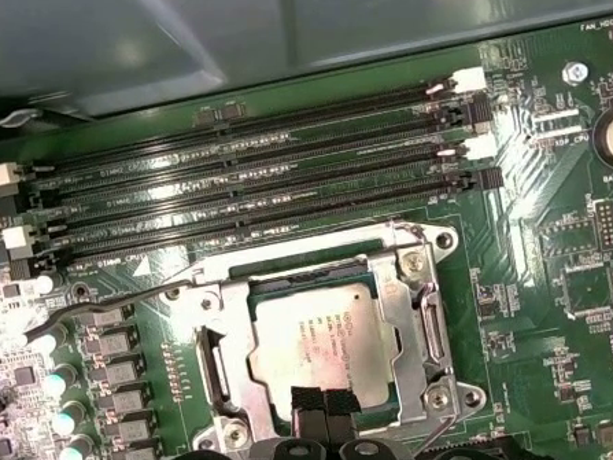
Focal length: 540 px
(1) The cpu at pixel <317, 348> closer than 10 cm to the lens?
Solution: no
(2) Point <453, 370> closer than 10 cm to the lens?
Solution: no
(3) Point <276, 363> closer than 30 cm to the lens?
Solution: yes
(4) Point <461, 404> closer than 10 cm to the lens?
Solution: no
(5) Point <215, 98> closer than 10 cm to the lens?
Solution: no
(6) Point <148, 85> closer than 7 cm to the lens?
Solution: no
